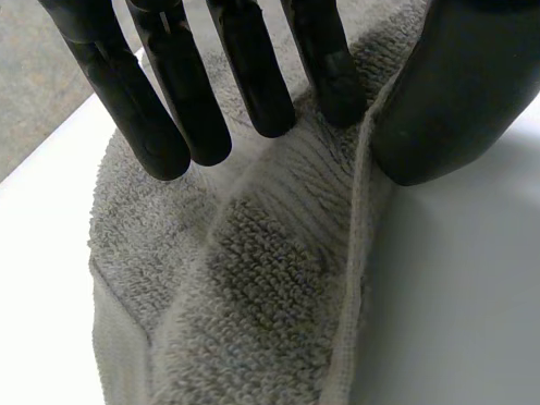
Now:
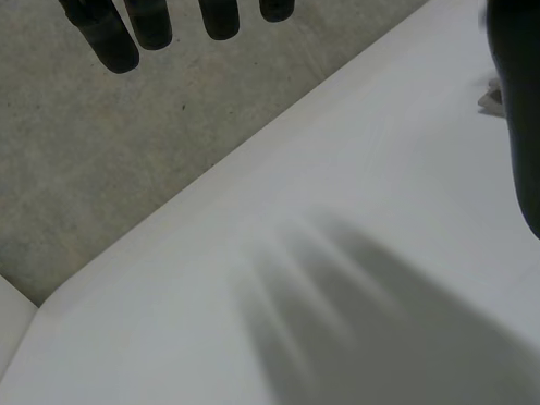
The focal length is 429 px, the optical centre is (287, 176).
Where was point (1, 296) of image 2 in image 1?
out of view
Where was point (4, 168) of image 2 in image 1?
out of view
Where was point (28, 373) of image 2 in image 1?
out of view
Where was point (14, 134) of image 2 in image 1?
out of view
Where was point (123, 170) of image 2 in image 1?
out of view
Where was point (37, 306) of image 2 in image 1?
out of view
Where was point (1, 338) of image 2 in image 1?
out of view
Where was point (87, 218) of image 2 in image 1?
out of view
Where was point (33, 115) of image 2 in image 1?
out of view
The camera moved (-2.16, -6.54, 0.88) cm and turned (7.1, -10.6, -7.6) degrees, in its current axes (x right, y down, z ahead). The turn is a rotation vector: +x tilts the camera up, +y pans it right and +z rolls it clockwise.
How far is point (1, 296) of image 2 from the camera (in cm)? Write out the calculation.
In image 1: out of view, so can't triangulate
Depth by eye ≈ 57.5 cm
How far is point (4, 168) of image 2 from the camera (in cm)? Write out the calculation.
In image 1: out of view, so can't triangulate
Depth by eye ≈ 59.5 cm
